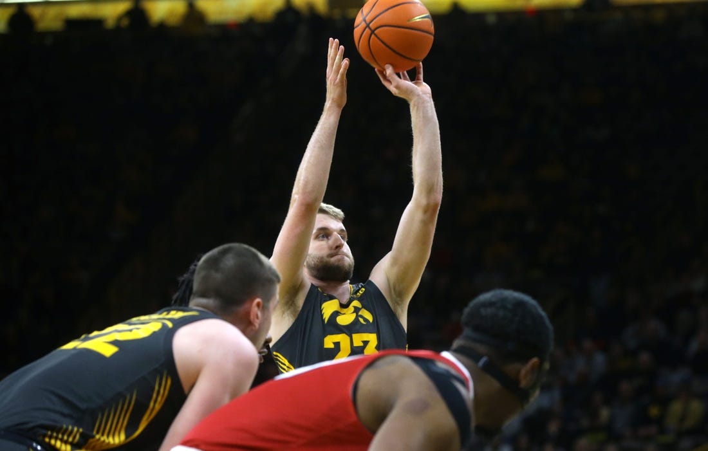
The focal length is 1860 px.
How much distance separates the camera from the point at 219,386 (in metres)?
5.95

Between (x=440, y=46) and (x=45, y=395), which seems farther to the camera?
(x=440, y=46)

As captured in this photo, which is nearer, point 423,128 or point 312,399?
point 312,399

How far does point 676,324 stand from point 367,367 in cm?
1799

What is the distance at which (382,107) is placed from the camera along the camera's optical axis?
33594 millimetres

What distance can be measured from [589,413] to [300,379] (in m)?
15.6

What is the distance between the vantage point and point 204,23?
35969 millimetres

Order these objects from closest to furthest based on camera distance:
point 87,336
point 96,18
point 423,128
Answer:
point 87,336, point 423,128, point 96,18

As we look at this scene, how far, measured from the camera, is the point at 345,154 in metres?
31.6

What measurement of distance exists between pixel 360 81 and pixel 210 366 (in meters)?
28.8

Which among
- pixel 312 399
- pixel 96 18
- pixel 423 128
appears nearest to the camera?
pixel 312 399

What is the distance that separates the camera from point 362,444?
203 inches

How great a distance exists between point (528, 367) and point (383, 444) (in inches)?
31.1

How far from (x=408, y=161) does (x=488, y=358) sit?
25.5 meters

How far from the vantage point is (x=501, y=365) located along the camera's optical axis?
17.4ft

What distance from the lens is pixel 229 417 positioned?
5.39 meters

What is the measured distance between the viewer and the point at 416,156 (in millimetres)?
9625

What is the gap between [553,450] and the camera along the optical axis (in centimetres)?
1978

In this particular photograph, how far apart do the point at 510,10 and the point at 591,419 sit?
15527mm

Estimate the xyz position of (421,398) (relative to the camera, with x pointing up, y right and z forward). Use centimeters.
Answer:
(-45, 18, 479)

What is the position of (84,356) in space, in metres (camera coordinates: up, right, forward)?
(-0.42, -0.87, 5.98)

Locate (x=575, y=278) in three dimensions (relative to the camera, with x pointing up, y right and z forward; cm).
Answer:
(-75, 309, 2594)
